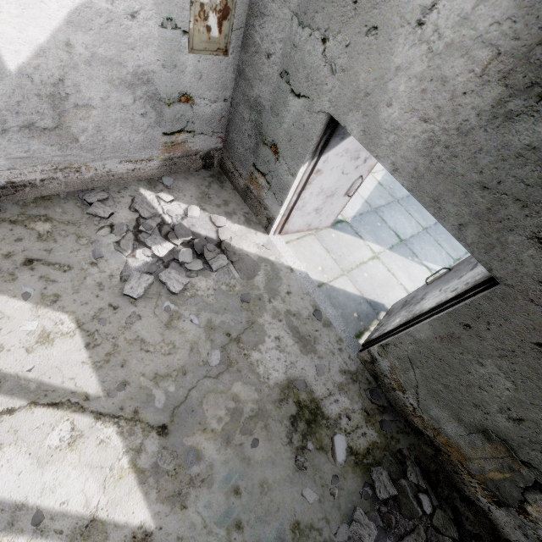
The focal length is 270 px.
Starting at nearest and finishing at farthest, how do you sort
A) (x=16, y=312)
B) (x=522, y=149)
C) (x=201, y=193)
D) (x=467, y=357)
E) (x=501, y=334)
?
(x=522, y=149) < (x=501, y=334) < (x=467, y=357) < (x=16, y=312) < (x=201, y=193)

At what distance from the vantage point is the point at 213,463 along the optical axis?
9.31 ft

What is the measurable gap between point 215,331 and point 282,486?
1.86 meters

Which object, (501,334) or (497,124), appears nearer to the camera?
(497,124)

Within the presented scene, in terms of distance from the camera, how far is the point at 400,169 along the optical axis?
2.59 m

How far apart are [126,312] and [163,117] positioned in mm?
2784

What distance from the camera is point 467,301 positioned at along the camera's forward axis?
2527 millimetres

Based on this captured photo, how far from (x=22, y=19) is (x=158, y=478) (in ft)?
14.6

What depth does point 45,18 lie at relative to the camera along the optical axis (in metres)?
2.52

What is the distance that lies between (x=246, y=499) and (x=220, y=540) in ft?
1.22

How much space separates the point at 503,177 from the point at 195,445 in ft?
12.1

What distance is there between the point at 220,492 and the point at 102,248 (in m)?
3.25

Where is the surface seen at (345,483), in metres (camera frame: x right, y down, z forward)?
(0.85, 2.44, 3.12)

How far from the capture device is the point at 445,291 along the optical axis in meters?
3.16

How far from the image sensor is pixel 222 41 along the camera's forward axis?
3.51 metres

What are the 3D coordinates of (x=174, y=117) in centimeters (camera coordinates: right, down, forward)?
(-142, -226, 398)

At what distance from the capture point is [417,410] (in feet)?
11.3

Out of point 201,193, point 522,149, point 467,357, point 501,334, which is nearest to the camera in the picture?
point 522,149

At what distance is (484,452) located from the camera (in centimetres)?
292

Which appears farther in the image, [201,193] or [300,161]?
[201,193]

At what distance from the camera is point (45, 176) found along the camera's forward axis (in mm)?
3646

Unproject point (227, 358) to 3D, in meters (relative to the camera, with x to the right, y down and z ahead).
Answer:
(-0.55, 1.11, 3.44)

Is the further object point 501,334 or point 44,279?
point 44,279
